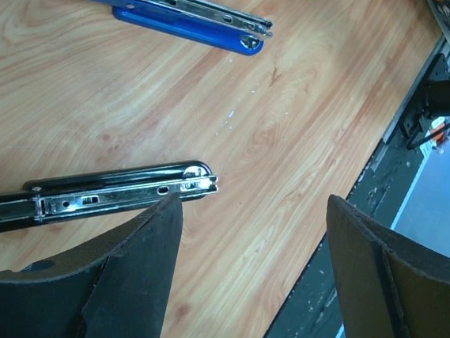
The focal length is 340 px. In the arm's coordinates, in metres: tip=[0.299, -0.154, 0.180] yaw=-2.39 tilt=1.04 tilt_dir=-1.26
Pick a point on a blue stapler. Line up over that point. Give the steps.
Blue stapler: pixel (149, 4)
Where the gripper would land: (139, 181)
Offset right in the image ~ 0.000 m
Offset up in the image ~ 0.138 m
Image right, in the arm's axes = (cos(yaw), sin(yaw)) = (cos(-2.39), sin(-2.39)) = (-0.731, -0.683)
Image up, in the arm's axes = (-sin(yaw), cos(yaw)) = (0.683, -0.731)
Move = offset right * image right + offset up * image up = 0.000 * (-0.731, -0.683) + 0.138 * (0.683, -0.731) = (0.094, -0.101) m
Goal = tip + move = (0.299, -0.154) + (0.094, -0.101) = (0.393, -0.255) m
Length of the move = sqrt(0.094**2 + (-0.101)**2) = 0.138 m
Lined up before the move (within 0.02 m)? 0.138 >= 0.02, so no
